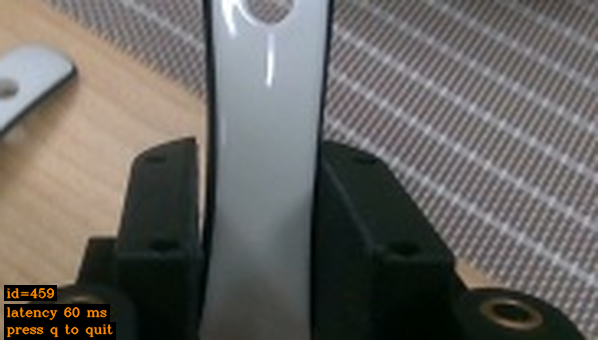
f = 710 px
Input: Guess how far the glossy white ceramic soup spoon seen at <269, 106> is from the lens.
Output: 0.088 m
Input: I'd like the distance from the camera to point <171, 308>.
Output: 0.075 m
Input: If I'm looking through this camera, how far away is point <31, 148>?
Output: 0.155 m
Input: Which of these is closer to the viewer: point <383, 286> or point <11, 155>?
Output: point <383, 286>
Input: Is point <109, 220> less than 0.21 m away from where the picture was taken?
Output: yes
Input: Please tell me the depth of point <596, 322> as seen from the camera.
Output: 0.157 m
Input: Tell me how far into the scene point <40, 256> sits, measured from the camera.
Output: 0.142 m
